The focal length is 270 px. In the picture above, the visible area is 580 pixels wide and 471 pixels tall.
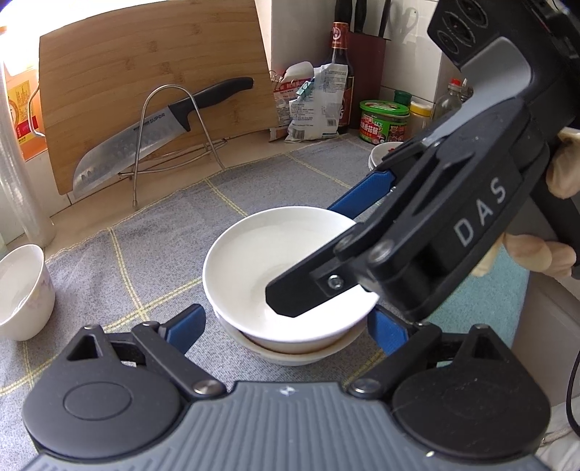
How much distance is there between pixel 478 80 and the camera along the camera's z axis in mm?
101

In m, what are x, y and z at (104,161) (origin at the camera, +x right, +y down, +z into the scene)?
(-0.238, -0.107, 0.282)

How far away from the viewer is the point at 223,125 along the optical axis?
14.34 inches

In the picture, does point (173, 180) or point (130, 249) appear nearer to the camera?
point (130, 249)

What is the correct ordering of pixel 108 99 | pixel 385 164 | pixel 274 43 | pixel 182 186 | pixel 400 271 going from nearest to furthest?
pixel 400 271 → pixel 385 164 → pixel 108 99 → pixel 182 186 → pixel 274 43

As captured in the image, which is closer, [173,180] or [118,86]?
[118,86]

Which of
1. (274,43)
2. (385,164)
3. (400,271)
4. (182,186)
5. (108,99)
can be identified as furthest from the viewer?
(274,43)

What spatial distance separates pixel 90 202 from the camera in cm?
34.4

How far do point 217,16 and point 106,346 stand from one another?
451 millimetres

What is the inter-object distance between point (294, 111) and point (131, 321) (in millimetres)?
422

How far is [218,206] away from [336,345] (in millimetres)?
248

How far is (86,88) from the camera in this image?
0.778 feet

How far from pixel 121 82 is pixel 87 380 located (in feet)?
1.220

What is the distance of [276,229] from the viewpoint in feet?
0.634

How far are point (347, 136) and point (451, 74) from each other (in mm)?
311

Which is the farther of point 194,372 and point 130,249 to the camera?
point 130,249

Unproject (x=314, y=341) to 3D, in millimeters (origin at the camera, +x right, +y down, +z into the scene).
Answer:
(13, 45, 120)

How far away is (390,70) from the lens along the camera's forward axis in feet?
1.674

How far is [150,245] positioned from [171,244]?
0.025m

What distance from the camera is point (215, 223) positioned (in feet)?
0.999

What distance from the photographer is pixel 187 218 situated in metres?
0.307

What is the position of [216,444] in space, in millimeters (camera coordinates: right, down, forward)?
(-13, 37, 39)

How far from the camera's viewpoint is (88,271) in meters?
0.237
